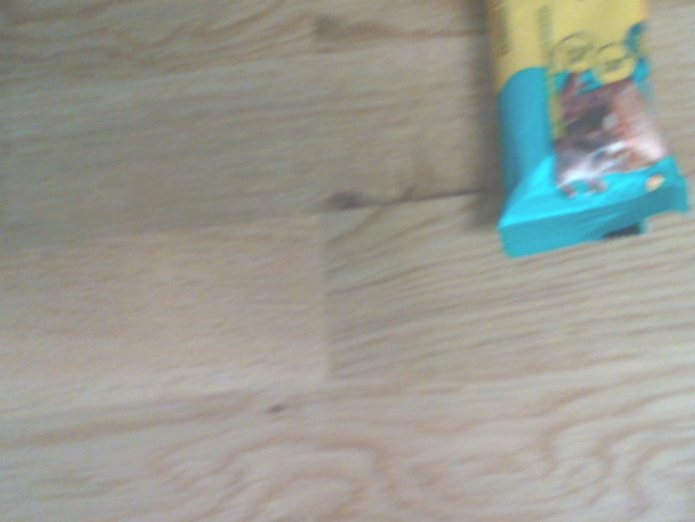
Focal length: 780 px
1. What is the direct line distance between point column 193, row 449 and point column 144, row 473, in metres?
0.016
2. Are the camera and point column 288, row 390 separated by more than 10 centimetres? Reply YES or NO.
YES
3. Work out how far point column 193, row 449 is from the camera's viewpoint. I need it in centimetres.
24.4
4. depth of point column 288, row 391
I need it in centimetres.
24.4
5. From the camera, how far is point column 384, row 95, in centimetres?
24.8
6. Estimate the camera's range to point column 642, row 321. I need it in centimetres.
24.2
